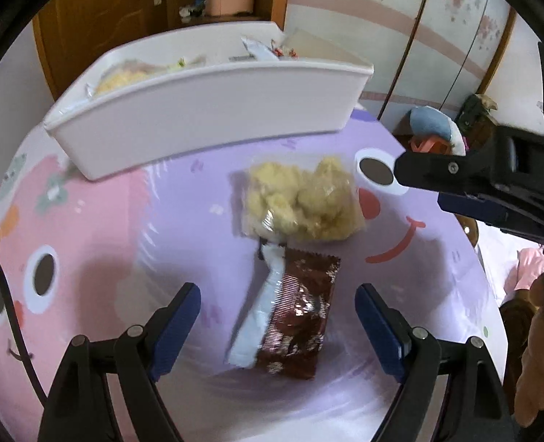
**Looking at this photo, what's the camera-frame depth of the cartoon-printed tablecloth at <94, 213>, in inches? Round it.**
The camera is separated from the cartoon-printed tablecloth at <94, 213> by 6 in.

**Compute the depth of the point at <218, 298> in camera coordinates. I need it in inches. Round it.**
Looking through the camera, the point at <218, 298> is about 5 in away.

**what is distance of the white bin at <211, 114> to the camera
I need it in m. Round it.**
The white bin at <211, 114> lies at roughly 0.17 m from the camera.

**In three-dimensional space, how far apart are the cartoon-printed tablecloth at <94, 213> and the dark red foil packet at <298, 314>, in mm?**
The direct distance between the cartoon-printed tablecloth at <94, 213> and the dark red foil packet at <298, 314> works out to 192 mm.

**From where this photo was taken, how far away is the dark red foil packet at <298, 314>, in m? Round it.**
Looking through the camera, the dark red foil packet at <298, 314> is about 0.12 m away.

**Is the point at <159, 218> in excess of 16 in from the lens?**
no

